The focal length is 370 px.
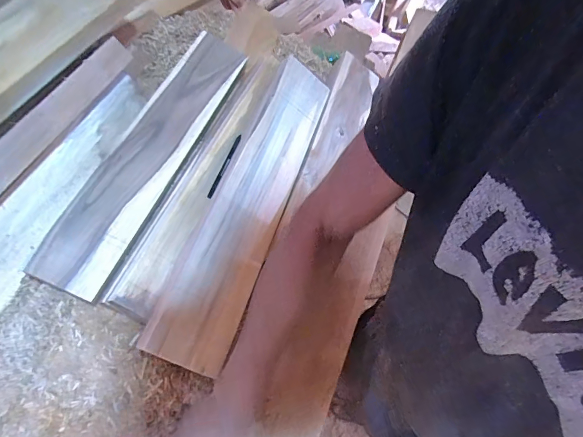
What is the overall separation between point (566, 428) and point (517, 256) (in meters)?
0.11

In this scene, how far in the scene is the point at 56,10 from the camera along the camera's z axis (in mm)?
616

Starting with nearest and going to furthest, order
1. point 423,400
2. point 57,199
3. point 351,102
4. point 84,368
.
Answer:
point 423,400
point 84,368
point 57,199
point 351,102

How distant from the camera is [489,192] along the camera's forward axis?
0.24 m

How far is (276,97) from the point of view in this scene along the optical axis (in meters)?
0.67

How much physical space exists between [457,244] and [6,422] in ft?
2.00

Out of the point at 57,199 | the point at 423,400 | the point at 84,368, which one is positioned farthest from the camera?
the point at 57,199

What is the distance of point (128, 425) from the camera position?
524mm

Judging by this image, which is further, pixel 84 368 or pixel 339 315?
pixel 339 315

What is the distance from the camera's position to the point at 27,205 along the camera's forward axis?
60.6cm

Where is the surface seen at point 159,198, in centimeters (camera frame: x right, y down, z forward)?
(-22.4, -3.4, 62.1)

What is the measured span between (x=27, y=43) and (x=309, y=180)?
1.678ft

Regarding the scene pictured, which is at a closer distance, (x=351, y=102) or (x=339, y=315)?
(x=339, y=315)

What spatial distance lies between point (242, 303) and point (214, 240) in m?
0.10

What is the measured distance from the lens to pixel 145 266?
525mm

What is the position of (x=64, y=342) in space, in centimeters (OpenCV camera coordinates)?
(-34.2, 18.7, 55.5)

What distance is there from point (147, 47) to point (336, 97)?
460mm

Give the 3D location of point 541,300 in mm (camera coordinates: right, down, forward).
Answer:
(142, 47, 216)

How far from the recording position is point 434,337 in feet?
1.15

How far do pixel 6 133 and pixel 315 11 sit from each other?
4.289 ft

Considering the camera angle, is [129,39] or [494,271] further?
[129,39]

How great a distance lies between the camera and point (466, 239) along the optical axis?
0.27 meters

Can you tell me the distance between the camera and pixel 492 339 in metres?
0.25
